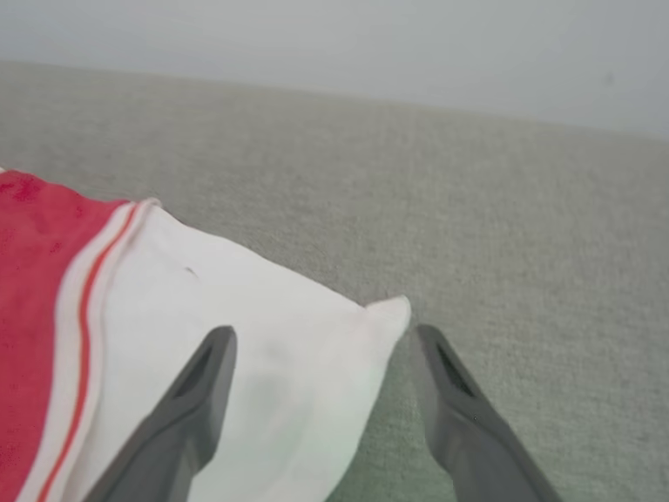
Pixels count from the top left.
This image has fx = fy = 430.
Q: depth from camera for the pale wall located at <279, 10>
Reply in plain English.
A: That's 38.6 centimetres.
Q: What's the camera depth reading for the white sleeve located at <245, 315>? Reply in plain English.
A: Maybe 16.1 centimetres.
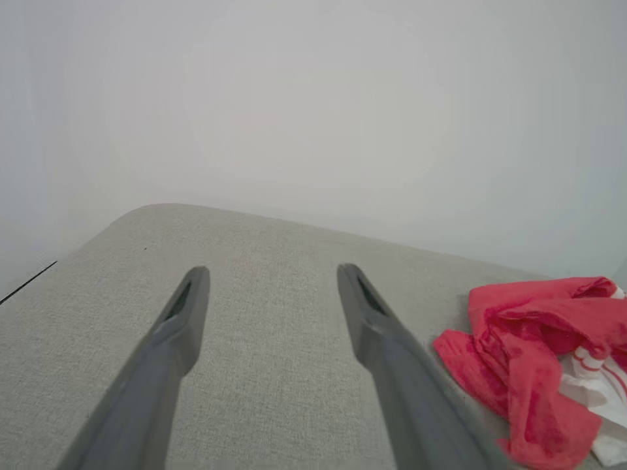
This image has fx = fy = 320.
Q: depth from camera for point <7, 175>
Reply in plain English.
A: That's 57.2 centimetres.
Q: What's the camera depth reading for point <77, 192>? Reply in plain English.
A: Maybe 66.4 centimetres.
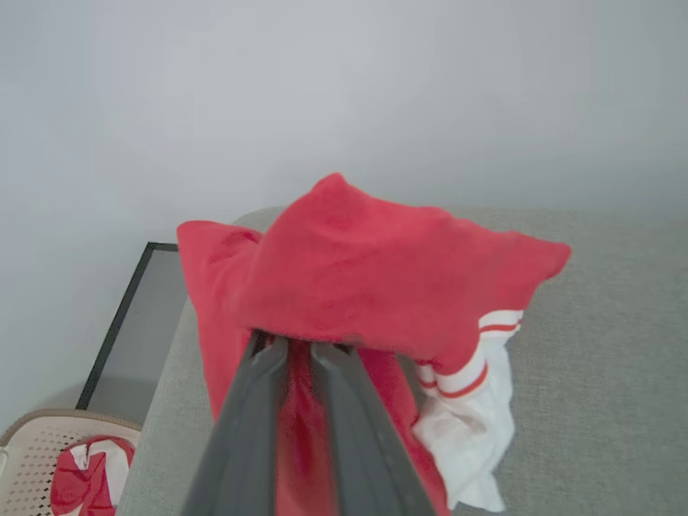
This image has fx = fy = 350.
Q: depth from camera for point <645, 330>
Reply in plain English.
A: That's 26.8 centimetres.
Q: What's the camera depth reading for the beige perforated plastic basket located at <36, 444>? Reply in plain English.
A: Maybe 46.5 centimetres.
